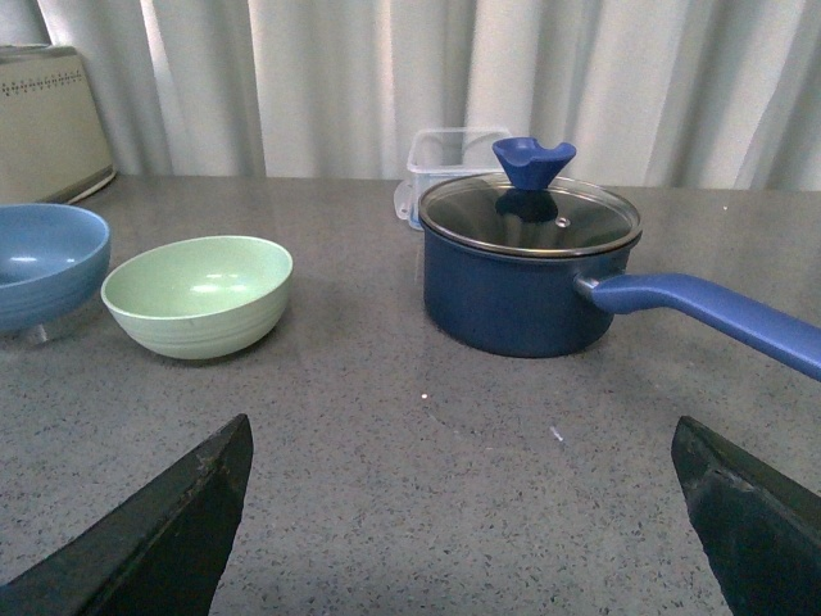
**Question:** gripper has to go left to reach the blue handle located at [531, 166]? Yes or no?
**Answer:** No.

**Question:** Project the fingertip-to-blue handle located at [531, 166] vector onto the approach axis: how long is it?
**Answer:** Roughly 29.4 cm.

